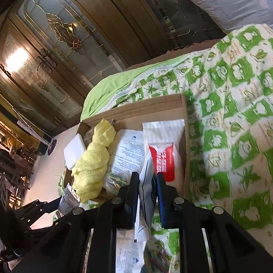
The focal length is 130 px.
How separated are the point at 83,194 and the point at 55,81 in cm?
138.8

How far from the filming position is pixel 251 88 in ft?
0.376

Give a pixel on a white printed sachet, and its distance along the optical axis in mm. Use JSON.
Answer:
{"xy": [146, 189], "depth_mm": 106}

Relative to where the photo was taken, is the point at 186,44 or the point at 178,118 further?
the point at 186,44

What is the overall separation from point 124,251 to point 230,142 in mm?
228

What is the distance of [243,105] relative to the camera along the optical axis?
12.9cm

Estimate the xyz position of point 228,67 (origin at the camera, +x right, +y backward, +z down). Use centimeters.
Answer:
(14.3, -14.6, -11.3)

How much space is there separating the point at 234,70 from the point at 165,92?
147mm

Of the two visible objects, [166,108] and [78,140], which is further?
[78,140]

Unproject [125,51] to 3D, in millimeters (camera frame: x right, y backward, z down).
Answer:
(-97, -839, -651)

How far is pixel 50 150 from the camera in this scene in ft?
6.387

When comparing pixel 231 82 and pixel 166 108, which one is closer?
pixel 231 82

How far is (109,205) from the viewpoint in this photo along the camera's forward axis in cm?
7.0

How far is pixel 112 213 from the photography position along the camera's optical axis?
2.49 inches

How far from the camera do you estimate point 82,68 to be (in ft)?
3.294

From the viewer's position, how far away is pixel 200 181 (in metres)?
0.173

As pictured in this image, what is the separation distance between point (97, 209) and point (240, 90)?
0.210 metres

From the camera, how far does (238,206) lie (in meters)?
0.085
